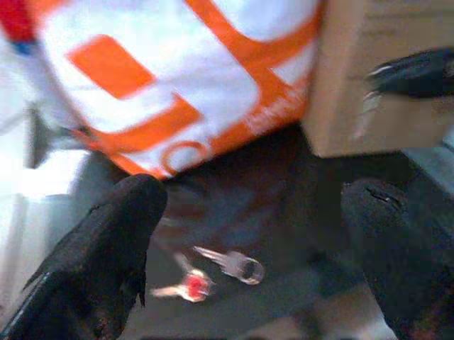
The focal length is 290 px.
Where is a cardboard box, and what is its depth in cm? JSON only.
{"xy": [366, 33], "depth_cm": 25.8}
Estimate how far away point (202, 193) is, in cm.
35.3
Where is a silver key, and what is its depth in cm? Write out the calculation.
Pixel: (234, 262)
Opposite edges: (194, 246), (263, 277)
Size in pixels = √((263 − 194)² + (277 − 246)²) = 76 px
Real size ≈ 7.8 cm
Depth = focal length × real size ÷ size in pixels = 290 × 7.8 ÷ 76 = 29.8 cm
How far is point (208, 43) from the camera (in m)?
0.262
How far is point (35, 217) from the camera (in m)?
0.353
